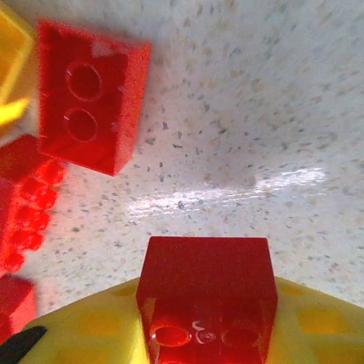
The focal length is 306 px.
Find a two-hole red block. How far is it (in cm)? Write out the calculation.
Location: (90, 96)
Edge pixels: (73, 163), (95, 35)
Apparent size = √((95 - 73)² + (163 - 35)²) = 130 px
Real size ≈ 4.7 cm
Distance = focal length · real size / apparent size = 306 · 4.7 / 130 = 11.1 cm
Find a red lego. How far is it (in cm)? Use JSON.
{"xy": [208, 295], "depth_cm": 7.4}
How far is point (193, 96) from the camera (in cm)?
12.1
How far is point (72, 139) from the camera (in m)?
0.114
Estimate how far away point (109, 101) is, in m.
0.104
